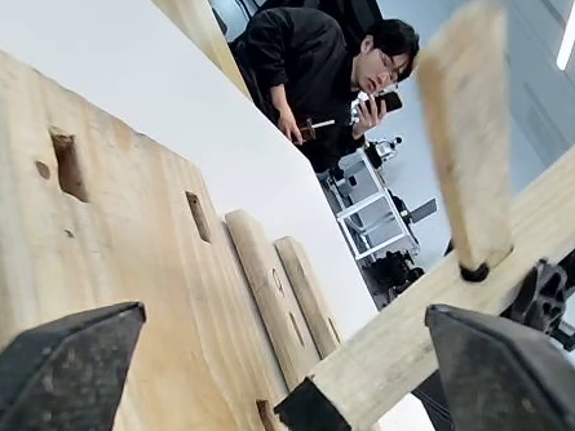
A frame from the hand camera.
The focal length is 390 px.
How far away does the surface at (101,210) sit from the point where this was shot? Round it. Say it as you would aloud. eighteen centimetres
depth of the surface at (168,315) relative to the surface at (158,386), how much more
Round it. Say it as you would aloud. three centimetres
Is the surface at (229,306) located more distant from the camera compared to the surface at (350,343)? yep
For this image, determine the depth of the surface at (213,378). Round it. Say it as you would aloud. nineteen centimetres
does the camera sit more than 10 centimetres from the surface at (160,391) yep
